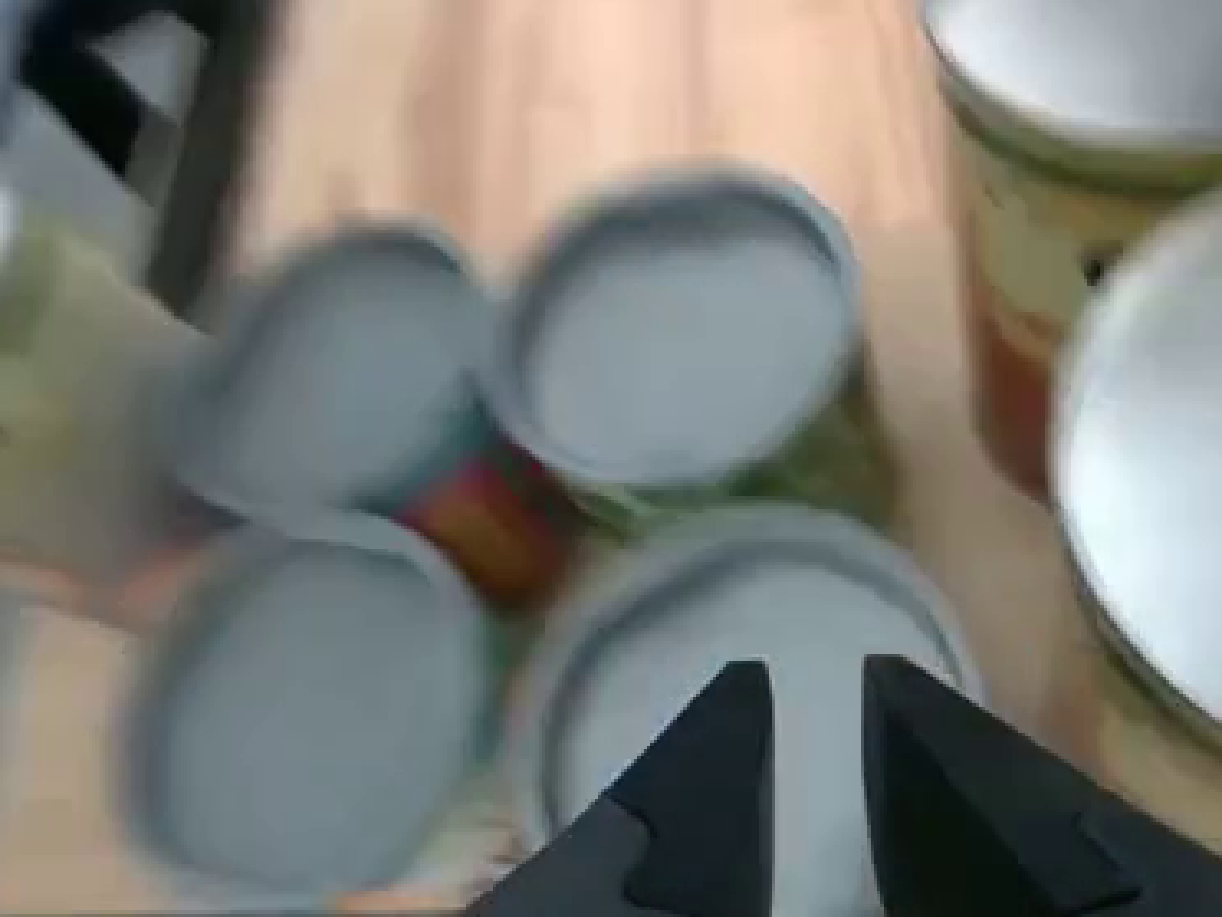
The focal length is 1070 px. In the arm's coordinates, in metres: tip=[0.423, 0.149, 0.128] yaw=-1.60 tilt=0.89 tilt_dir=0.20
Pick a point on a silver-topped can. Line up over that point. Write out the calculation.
Silver-topped can: pixel (678, 359)
Spot straight below the gripper: (860, 786)
Error right in the picture ≈ -0.024 m
Error up in the picture ≈ 0.068 m
Picture right, in the arm's axes = (cos(yaw), sin(yaw)) = (cos(-1.60), sin(-1.60)) = (-0.029, -1.000)
Picture up, in the arm's axes = (-sin(yaw), cos(yaw)) = (1.000, -0.029)
Move = error right × picture right + error up × picture up = -0.024 × (-0.029, -1.000) + 0.068 × (1.000, -0.029) = (0.069, 0.022) m
Target = tip + move = (0.423, 0.149) + (0.069, 0.022) = (0.492, 0.171) m
Length of the move = √(0.069² + 0.022²) = 0.072 m
Lined up before moving (within 0.02 m)? 0.072 ≥ 0.02, so no
